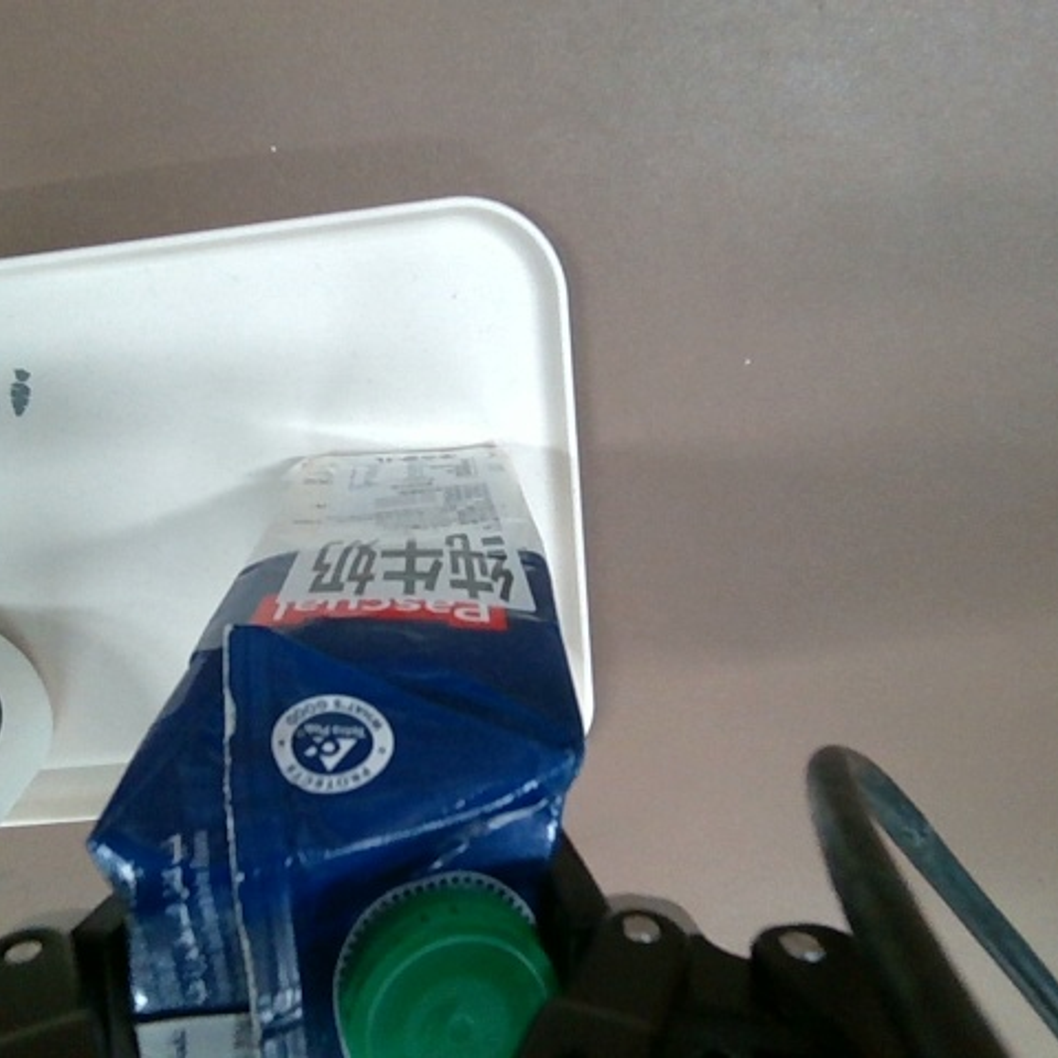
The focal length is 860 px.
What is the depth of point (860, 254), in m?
0.28
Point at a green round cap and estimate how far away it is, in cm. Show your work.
Position in the image: (448, 975)
Opposite edges: (340, 970), (552, 970)
Size in pixels = 552 - 340 = 212 px
Real size: about 2.8 cm
Distance from the camera = focal length * real size / size in pixels = 860 * 2.8 / 212 = 11.4 cm
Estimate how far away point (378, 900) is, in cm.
11.7
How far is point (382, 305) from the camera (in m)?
0.29
